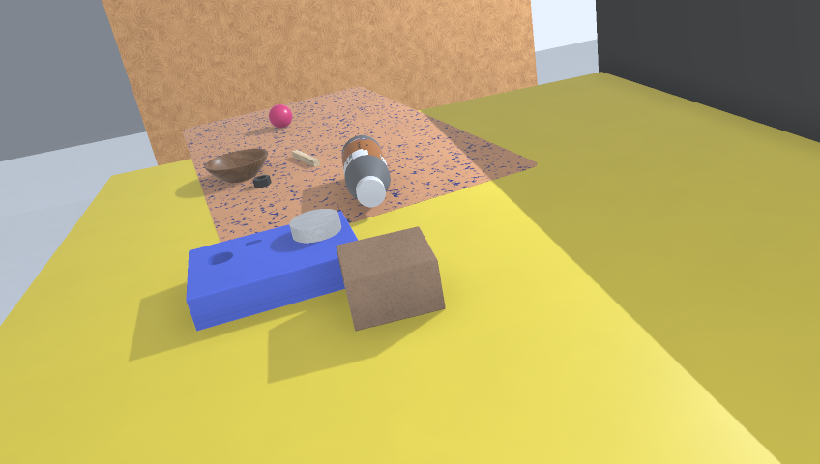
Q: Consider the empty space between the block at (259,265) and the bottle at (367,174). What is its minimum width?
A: 4.5 cm
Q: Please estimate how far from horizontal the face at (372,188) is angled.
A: 90 deg
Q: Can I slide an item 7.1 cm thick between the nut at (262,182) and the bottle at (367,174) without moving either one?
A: Yes
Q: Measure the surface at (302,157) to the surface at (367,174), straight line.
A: 24.5 cm
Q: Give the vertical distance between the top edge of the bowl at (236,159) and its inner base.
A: 2.0 cm
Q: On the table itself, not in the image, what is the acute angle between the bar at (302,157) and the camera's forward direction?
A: 28 deg
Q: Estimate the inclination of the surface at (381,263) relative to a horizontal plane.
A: 0 deg
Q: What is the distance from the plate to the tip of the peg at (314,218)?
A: 1.3 cm
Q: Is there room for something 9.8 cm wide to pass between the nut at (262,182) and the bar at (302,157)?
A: No
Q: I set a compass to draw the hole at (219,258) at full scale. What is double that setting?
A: 2.4 cm
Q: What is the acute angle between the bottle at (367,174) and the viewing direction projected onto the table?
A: 4 deg
